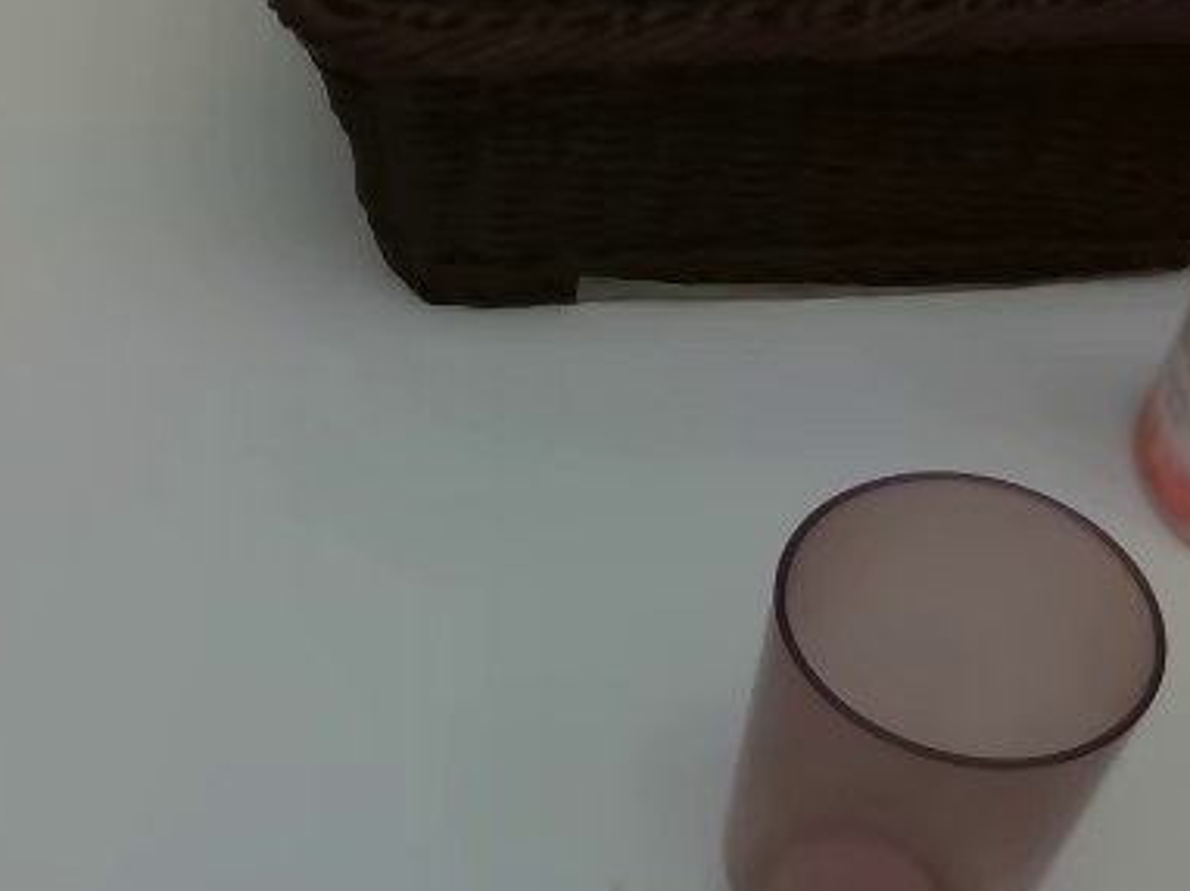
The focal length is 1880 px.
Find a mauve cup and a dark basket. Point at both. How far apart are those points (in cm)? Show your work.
Mauve cup: at (961, 665), depth: about 37.7 cm
Dark basket: at (562, 123), depth: about 46.8 cm
Offset in the image plane: about 15.5 cm
Depth offset = 46.8 - 37.7 = 9.1 cm
Total distance = sqrt(offset in the image plane^2 + depth offset^2) = sqrt(15.5^2 + 9.1^2) = 18.0 cm
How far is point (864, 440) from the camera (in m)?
0.50
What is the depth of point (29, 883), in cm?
41.9
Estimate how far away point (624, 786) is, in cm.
43.6
